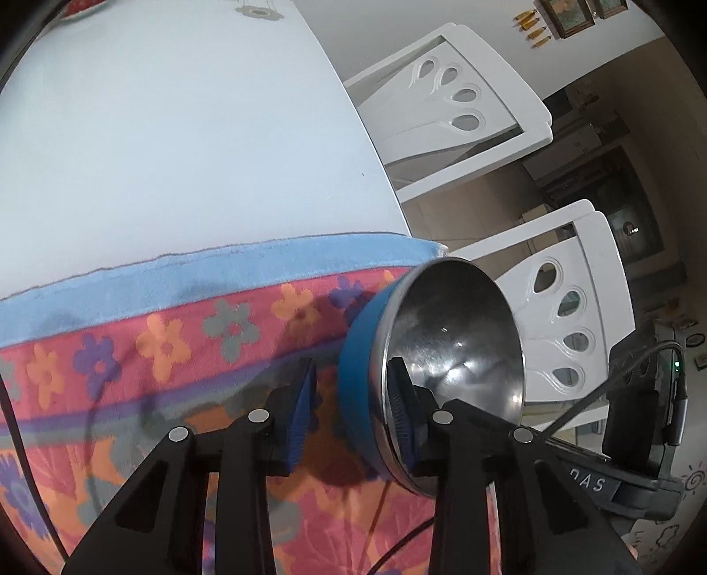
Query: Estimate the distance from the camera to the surface at column 228, row 135. [cm]
Result: 15.9
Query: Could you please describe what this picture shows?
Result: A black gripper holds a metal bowl with a blue outside over a colourful flowered cloth on a white table, with white plastic chairs beside it.
Query: Depth reading at the surface at column 422, row 173? [cm]
Result: 44.0
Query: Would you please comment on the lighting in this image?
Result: The table is well lit, while the background at the right is darker.
Query: How far is the flowered orange tablecloth at column 177, row 354 from where the picture was taken? [cm]
Result: 10.6
